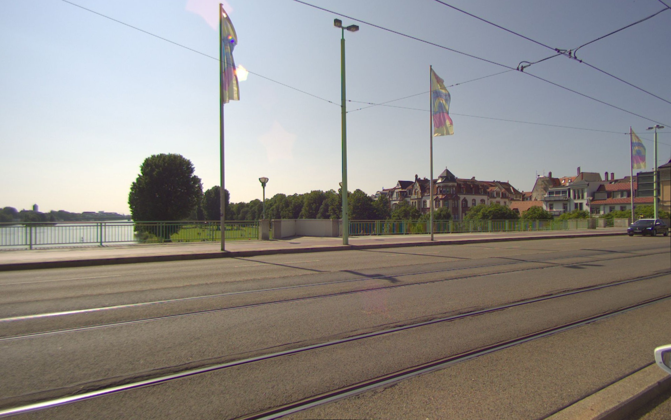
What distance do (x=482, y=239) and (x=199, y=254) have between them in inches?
656

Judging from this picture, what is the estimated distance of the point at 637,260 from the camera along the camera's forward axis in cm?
1025

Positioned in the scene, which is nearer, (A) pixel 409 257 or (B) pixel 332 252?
(A) pixel 409 257

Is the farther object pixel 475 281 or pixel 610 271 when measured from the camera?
pixel 610 271

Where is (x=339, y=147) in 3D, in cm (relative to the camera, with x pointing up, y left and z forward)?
(316, -10, 1734)

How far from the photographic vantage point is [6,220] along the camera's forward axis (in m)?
14.4

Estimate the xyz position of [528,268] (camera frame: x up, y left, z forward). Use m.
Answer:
(-1.36, -4.84, 8.71)

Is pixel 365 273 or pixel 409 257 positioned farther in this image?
pixel 409 257

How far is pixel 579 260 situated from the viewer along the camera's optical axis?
1026cm

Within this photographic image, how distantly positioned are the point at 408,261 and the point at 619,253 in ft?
27.2

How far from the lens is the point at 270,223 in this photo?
20158mm

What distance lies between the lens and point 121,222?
16.5 meters

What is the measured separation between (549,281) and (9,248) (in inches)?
720

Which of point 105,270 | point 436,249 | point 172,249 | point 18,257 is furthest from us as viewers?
point 436,249

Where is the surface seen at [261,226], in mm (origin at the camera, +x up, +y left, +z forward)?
(-763, 4388, 19727)

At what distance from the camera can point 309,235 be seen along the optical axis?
20709mm

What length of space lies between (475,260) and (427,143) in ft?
37.4

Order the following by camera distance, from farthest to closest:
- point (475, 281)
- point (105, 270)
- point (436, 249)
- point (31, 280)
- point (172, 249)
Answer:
1. point (436, 249)
2. point (172, 249)
3. point (105, 270)
4. point (31, 280)
5. point (475, 281)

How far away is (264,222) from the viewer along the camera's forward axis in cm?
1980

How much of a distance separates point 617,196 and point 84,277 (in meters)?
88.9

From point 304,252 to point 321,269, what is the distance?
585 cm

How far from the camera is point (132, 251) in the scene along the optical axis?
1277 cm

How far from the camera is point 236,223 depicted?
1920 centimetres
